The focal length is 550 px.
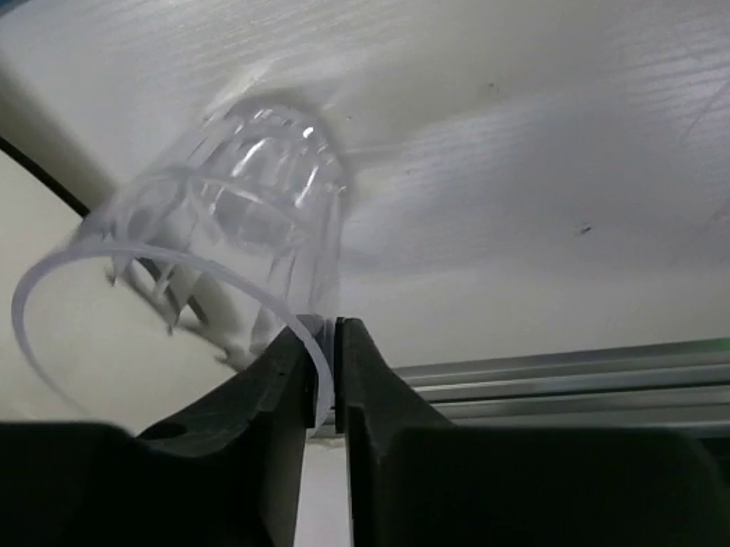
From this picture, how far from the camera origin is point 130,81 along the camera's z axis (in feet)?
0.62

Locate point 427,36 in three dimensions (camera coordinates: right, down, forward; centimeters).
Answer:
(1.9, -7.1, 16.1)

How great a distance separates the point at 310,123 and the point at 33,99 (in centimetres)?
11.0

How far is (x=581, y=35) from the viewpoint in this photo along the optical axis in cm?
15.2

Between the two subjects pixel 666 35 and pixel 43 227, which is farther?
pixel 43 227

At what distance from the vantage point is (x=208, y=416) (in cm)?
8.2

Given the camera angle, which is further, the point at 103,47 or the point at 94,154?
the point at 94,154

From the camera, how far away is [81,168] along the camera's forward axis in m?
0.22

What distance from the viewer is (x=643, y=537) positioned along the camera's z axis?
30mm

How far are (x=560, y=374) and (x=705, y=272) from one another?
0.07 m

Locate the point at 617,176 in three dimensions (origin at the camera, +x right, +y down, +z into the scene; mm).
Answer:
(81, -31, 177)

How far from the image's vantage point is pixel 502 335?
0.23 meters

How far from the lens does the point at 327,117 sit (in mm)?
183

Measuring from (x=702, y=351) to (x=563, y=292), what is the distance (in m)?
0.06

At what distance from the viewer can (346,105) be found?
179mm

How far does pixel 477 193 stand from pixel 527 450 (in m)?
0.17

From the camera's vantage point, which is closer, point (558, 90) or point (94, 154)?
point (558, 90)

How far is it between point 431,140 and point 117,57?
4.45 inches

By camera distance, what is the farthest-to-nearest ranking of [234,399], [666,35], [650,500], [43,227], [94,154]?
1. [43,227]
2. [94,154]
3. [666,35]
4. [234,399]
5. [650,500]

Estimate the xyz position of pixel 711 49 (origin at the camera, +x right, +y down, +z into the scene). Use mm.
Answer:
(95, -61, 148)

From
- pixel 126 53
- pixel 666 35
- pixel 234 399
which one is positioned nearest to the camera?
pixel 234 399

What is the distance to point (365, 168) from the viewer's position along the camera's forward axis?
193 millimetres

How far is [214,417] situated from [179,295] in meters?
0.16
